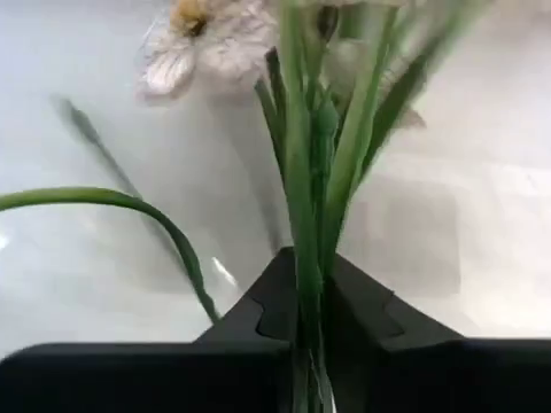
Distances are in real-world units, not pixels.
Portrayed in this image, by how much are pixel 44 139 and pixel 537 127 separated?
0.645 feet

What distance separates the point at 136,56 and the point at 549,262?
183mm

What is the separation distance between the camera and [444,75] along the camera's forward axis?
0.141 m

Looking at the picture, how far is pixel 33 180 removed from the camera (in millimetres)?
153

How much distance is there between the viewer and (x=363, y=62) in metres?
0.120

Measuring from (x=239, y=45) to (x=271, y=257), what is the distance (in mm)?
82

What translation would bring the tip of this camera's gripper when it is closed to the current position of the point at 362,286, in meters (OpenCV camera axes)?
(0.007, -0.001, -0.031)

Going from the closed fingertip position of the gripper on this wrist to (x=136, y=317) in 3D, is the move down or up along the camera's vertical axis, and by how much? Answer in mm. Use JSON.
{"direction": "down", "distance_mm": 28}

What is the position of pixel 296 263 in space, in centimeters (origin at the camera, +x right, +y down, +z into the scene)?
(0.5, 1.4, 9.2)

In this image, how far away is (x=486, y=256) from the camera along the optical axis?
146mm

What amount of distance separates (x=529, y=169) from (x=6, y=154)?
211 mm

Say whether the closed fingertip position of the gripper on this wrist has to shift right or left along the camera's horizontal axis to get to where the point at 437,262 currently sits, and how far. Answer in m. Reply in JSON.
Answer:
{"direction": "right", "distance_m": 0.053}

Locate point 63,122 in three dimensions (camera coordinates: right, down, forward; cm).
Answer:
(-8.6, -3.4, 15.0)

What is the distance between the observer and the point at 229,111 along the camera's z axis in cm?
14.6

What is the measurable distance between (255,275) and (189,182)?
46 mm

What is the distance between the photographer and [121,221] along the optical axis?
0.152 metres

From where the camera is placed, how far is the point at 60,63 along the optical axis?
0.148m

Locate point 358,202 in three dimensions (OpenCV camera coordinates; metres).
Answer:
(0.033, -0.002, 0.147)

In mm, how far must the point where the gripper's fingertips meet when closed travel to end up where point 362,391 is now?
45

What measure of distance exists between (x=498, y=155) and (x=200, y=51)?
0.400 feet

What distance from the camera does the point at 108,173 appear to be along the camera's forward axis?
151mm

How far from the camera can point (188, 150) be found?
5.84 inches
